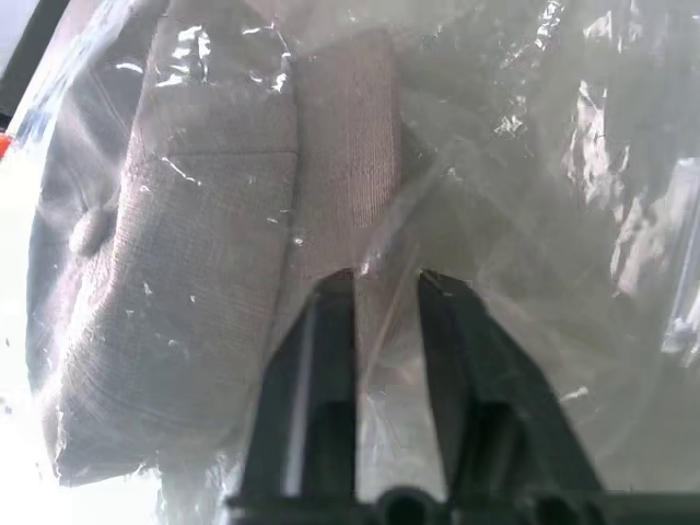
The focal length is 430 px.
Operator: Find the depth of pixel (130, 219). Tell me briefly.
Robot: Somewhere near 10.6 cm.
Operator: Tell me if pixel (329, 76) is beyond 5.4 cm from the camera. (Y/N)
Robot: Y
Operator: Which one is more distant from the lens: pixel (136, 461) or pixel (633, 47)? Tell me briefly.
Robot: I'd go with pixel (136, 461).
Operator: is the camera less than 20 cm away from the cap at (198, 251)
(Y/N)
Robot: Y
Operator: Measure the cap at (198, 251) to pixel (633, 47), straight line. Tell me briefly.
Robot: It comes to 11.2 cm.
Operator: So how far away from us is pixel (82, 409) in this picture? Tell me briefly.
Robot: Roughly 10.6 cm.
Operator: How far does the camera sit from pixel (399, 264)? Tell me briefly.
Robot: Maybe 11.0 cm.
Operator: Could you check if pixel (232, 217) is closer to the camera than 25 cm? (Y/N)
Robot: Y
